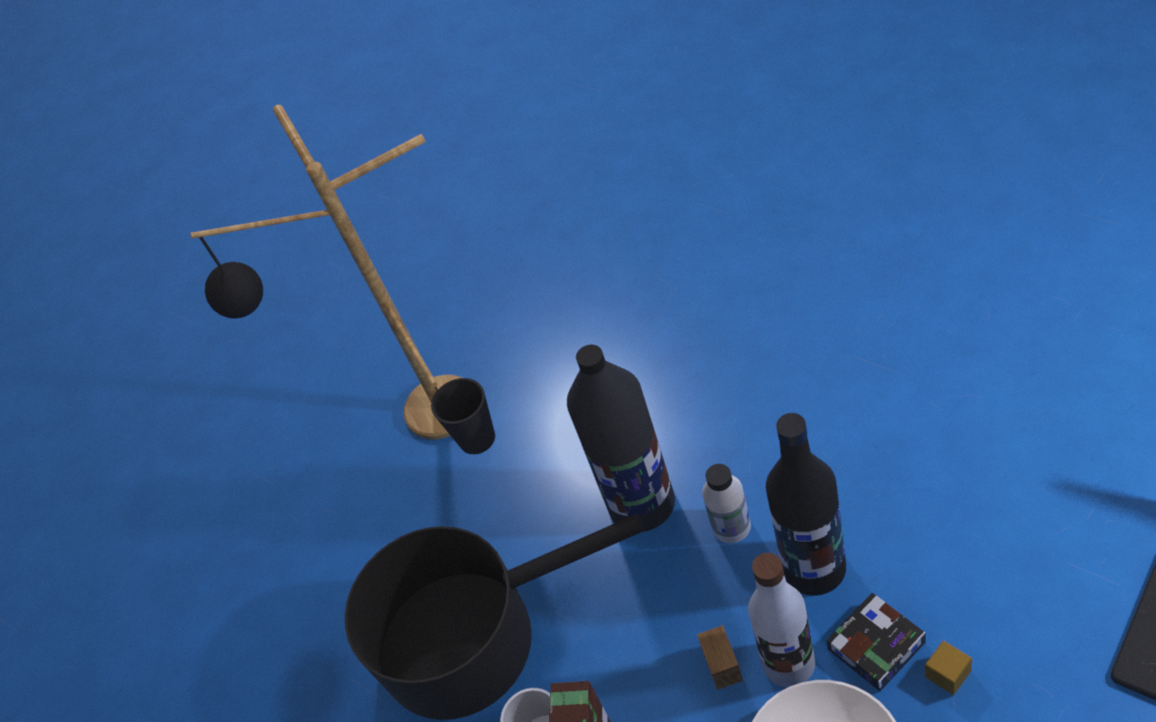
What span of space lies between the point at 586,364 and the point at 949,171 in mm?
767

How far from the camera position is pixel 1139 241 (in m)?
1.685

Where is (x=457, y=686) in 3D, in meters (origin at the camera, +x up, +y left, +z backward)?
(-0.369, 0.137, -1.419)

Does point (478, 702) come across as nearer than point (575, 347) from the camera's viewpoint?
Yes

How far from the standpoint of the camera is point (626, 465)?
146.5 cm

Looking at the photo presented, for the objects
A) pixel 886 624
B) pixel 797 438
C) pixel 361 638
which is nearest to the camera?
pixel 797 438

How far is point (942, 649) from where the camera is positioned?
4.483ft

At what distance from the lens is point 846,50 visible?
6.727 ft

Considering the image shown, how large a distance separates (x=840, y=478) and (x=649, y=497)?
0.243 metres

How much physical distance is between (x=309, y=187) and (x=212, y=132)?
11.47 inches

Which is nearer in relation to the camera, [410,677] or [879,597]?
[879,597]

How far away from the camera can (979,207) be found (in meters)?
1.784

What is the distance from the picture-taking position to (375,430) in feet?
5.844

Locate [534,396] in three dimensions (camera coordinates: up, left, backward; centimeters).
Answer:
(-5.0, 6.1, -175.5)

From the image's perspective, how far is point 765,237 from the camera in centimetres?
183.9

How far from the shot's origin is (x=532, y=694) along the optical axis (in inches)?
55.51

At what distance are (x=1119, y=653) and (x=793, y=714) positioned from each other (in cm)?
35.4
